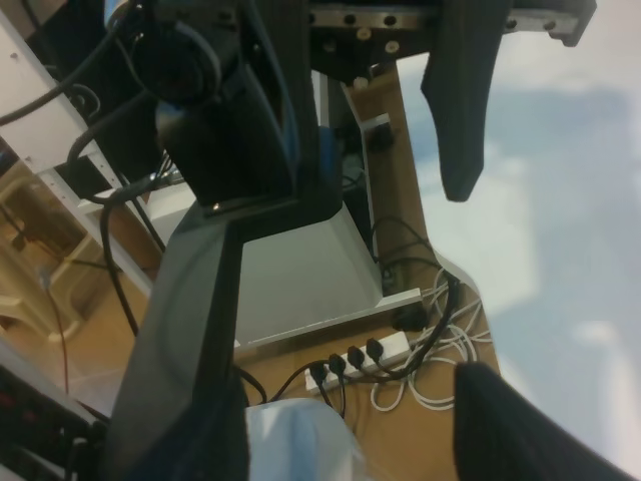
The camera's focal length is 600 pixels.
(1) Where in the image do you see the white power strip, and how far from the camera (in mm)? Write unknown for anything that's not in the picture.
Solution: x=395, y=348, 859 millimeters
(2) When you look at this photo, can you tell me which of the two, the surface at x=539, y=241 or the surface at x=522, y=159, is positioned farther away from the camera that took it? Reply in plain English.
Solution: Comparing the surface at x=539, y=241 with the surface at x=522, y=159, the object at greater depth is the surface at x=522, y=159.
